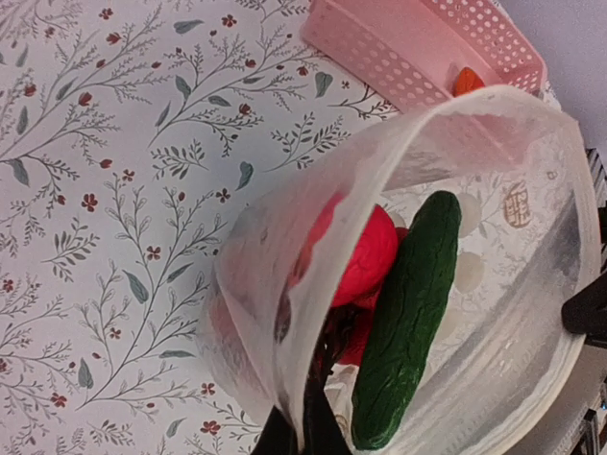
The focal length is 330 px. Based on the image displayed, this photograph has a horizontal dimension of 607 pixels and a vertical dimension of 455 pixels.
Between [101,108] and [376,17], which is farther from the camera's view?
[376,17]

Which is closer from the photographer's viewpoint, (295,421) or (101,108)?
(295,421)

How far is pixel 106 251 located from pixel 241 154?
15.7 cm

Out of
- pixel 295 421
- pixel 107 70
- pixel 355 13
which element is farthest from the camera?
pixel 355 13

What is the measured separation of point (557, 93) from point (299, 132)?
1.945 feet

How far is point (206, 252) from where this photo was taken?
28.8cm

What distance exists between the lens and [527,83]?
1.160 ft

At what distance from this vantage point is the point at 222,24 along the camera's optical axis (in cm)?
29.8

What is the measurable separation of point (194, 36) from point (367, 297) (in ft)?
0.993

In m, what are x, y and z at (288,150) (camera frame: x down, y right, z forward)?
(-0.075, -0.014, 0.313)

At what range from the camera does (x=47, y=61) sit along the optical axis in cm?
24.3

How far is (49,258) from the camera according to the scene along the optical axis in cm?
24.5

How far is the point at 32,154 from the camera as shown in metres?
0.241

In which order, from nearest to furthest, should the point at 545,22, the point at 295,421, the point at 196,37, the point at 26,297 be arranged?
the point at 295,421 → the point at 26,297 → the point at 196,37 → the point at 545,22

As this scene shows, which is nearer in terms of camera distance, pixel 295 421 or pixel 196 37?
pixel 295 421

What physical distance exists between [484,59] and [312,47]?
0.275m

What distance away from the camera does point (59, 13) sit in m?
0.244

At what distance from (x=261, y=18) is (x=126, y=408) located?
43.3 cm

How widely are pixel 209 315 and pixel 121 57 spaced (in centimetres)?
27.3

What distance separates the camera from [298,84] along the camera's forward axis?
318 mm

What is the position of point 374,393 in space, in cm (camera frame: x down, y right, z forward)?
(7.6, 3.2, 13.4)

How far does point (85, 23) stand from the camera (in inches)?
10.03

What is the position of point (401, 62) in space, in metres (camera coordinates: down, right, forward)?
(-0.154, 0.092, 0.271)
